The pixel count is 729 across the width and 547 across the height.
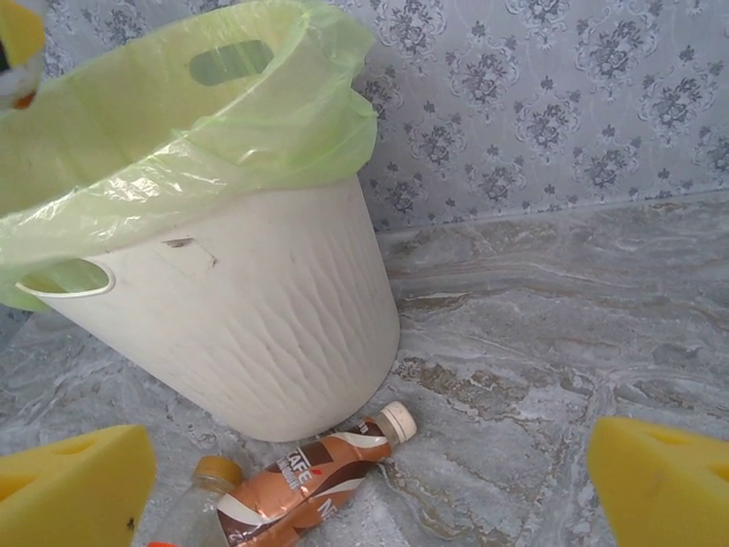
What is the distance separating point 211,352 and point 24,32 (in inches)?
7.98

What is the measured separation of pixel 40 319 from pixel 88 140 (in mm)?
448

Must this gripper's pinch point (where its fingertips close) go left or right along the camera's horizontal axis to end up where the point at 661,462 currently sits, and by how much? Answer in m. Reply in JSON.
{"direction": "right", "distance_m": 0.047}

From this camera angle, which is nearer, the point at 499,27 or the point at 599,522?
the point at 599,522

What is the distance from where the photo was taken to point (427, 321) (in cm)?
46.1

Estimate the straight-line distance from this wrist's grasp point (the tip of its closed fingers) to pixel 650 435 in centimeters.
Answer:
5.3

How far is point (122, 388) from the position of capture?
531 mm

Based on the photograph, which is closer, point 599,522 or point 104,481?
point 104,481

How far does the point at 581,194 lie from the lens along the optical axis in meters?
0.514

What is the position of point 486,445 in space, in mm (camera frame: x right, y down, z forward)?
(98, 139, 360)

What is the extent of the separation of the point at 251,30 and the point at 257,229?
211 mm

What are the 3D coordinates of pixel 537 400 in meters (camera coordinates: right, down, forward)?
(0.144, 0.106, 0.372)

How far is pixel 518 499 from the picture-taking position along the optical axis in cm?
32.7

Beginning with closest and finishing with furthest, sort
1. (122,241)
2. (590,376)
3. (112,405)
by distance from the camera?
(122,241) → (590,376) → (112,405)

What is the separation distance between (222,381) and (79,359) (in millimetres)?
396

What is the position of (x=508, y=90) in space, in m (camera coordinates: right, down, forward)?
(0.142, -0.183, 0.440)

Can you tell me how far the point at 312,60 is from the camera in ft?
0.801

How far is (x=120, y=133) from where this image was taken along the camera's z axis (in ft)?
1.313

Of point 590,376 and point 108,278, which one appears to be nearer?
point 108,278

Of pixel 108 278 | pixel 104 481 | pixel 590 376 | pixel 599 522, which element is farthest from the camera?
pixel 590 376

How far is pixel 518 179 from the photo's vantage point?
514 mm

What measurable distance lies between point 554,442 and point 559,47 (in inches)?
13.60

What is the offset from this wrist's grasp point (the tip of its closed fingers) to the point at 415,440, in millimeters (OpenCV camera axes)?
(41, 107, 288)

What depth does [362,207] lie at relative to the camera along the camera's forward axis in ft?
1.160

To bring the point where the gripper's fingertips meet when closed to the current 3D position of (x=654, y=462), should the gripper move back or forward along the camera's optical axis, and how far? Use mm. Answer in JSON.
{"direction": "back", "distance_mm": 19}

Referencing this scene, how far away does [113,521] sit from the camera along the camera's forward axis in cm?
8.1

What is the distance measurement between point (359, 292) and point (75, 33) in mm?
421
